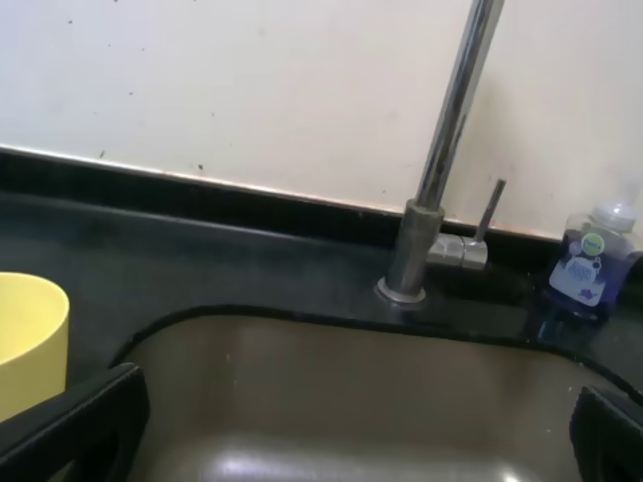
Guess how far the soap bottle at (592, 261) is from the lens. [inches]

About 16.2 in.

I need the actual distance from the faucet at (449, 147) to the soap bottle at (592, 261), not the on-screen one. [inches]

About 7.8 in.

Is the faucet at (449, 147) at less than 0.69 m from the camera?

Yes.

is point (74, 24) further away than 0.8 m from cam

No.

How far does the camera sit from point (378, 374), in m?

About 0.346 m.

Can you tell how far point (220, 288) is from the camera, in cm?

About 38.6 cm.

